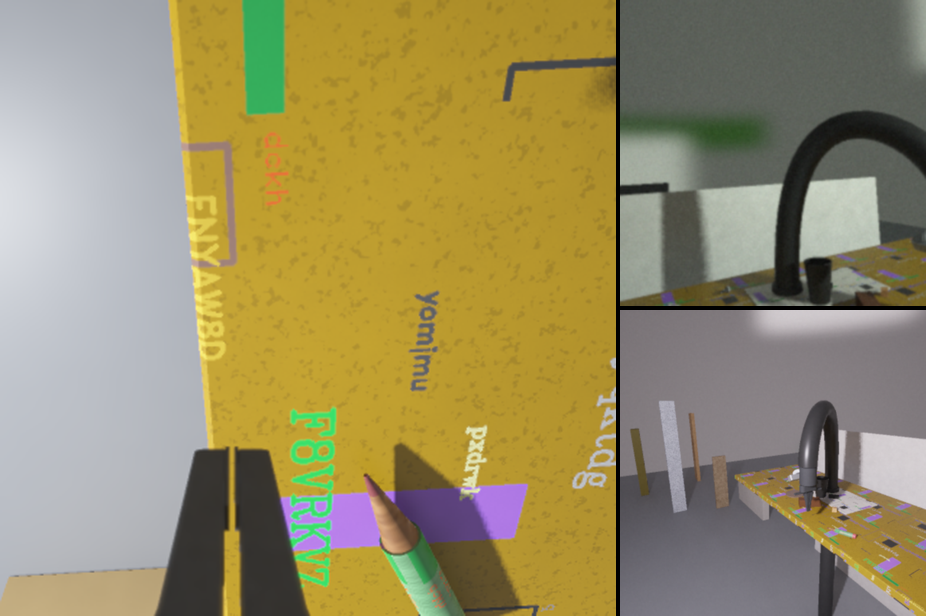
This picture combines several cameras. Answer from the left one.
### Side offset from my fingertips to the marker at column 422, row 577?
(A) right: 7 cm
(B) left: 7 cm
A

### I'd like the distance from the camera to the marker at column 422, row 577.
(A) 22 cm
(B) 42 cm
A

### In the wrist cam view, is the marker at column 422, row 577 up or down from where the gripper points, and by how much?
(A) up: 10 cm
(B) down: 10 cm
B

